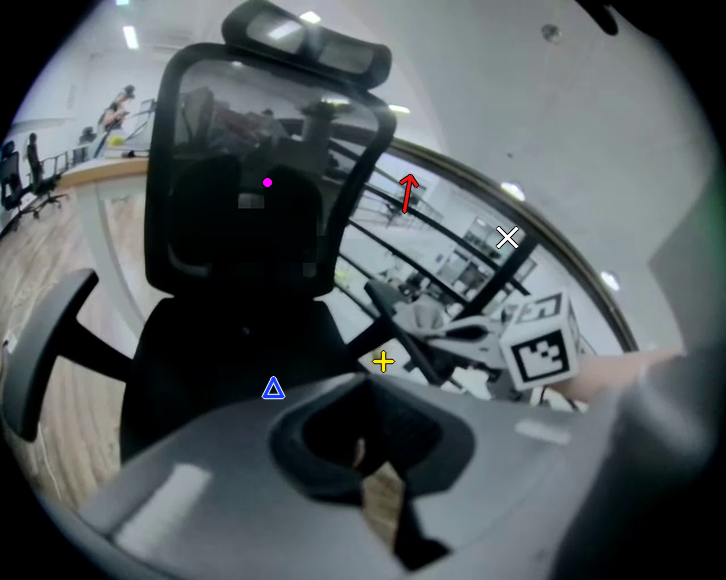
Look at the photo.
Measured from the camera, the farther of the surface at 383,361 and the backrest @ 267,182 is the surface at 383,361.
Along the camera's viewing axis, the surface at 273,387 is 282 mm out.
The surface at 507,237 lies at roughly 4135 mm from the camera.
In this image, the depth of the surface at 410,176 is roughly 4140 mm.
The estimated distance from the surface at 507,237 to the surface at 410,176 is 3451 mm.
